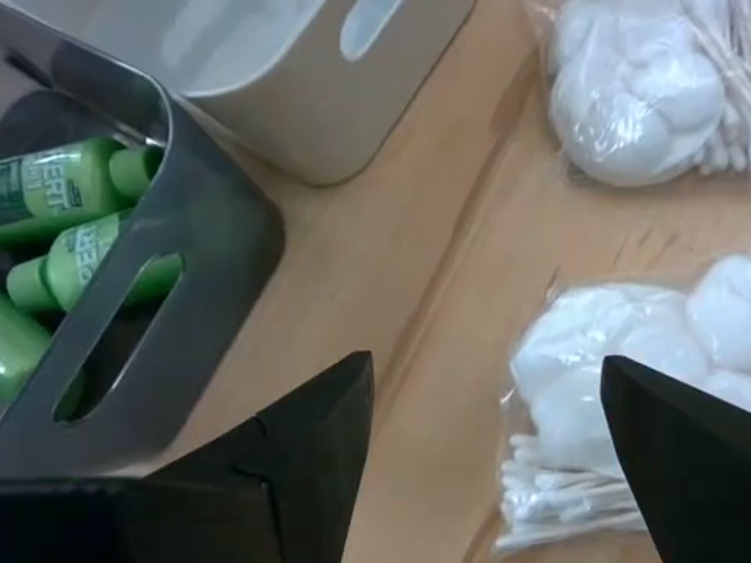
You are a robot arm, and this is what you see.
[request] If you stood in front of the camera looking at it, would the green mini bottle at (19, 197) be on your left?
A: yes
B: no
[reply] B
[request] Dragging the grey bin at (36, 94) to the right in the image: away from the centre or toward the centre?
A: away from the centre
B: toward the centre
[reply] B
